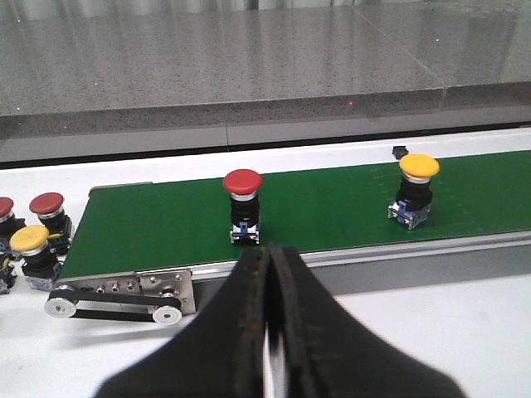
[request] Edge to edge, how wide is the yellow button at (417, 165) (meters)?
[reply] 0.037 meters
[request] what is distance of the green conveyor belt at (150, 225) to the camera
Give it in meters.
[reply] 0.454 meters
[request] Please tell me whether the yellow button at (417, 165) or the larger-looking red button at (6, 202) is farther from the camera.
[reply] the larger-looking red button
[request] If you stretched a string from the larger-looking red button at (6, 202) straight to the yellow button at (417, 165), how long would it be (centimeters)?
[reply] 47.0 centimeters
